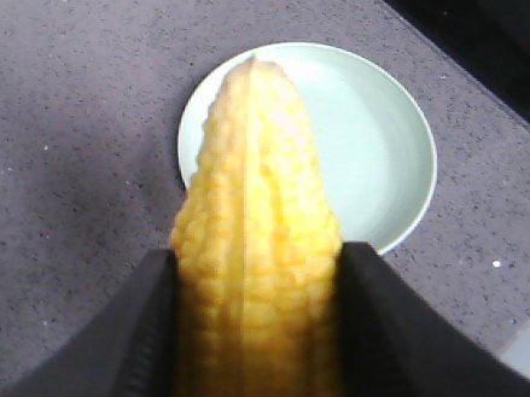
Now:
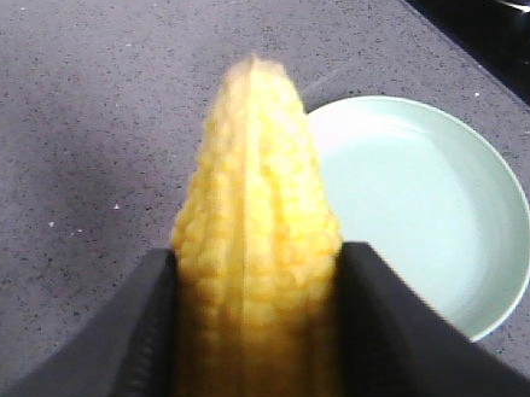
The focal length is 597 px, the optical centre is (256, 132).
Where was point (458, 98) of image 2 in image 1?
[379, 47]
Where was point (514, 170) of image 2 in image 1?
[428, 112]
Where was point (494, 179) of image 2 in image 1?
[405, 117]
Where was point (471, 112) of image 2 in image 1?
[390, 60]
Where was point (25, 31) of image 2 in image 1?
out of view
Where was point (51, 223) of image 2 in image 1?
out of view
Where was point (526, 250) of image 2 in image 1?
[429, 178]
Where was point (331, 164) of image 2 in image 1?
hidden
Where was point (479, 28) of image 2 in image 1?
out of view
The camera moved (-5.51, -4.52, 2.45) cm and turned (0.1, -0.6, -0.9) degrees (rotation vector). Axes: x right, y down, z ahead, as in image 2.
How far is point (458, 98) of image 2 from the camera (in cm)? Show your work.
In image 1: (379, 47)
Lens distortion: small
With the camera's turn undone = (379, 47) rotated by (-0.1, 0.6, 0.9) degrees = (387, 50)
Shift in x = 387 - 458 = -71 px
Pixels from centre = 387 - 256 = 131 px
Depth = (focal length × move right - pixels from centre × move ahead) / shift = (597 × (-5.51) - 131 × 2.45) / (-71) = (-3289.47 - 320.95) / (-71) = -3610.42 / (-71) = 50.9 cm
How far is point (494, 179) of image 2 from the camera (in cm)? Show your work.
In image 1: (405, 117)
Lens distortion: small
With the camera's turn undone = (405, 117) rotated by (-0.1, 0.6, 0.9) degrees = (412, 120)
Shift in x = 412 - 494 = -82 px
Pixels from centre = 412 - 256 = 156 px
Depth = (focal length × move right - pixels from centre × move ahead) / shift = (597 × (-5.51) - 156 × 2.45) / (-82) = (-3289.47 - 382.2) / (-82) = -3671.67 / (-82) = 44.8 cm
